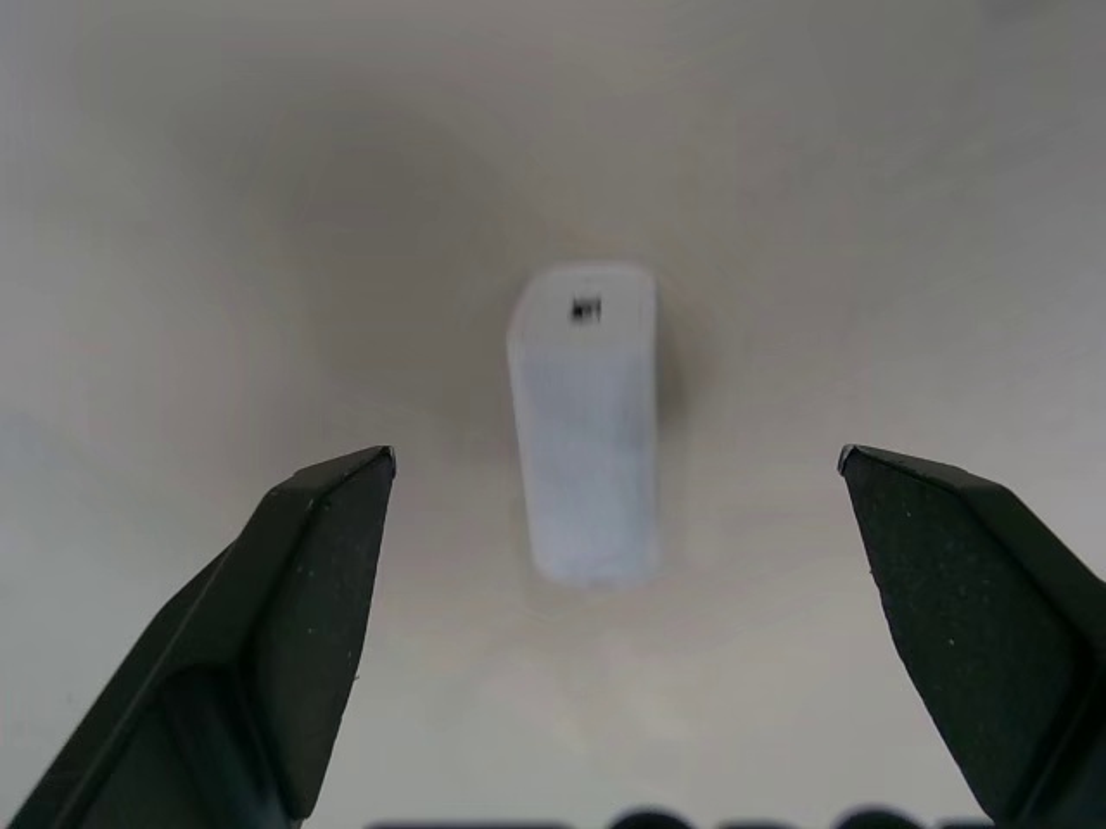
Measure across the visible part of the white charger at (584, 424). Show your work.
Actual span ~ 2.5 cm
Endpoints: (516, 425), (656, 424)
Apparent span = sqrt((656 - 516)**2 + (425 - 424)**2) = 140 px
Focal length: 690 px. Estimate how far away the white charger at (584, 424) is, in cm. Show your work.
Depth = focal length * actual span / apparent span = 690 * 2.5 / 140 = 12.3 cm
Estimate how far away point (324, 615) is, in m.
0.075
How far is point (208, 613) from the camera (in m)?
0.062
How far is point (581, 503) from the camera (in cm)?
12.8
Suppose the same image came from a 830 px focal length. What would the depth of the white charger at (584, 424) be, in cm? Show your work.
Depth = focal length * actual span / apparent span = 830 * 2.5 / 140 = 14.8 cm
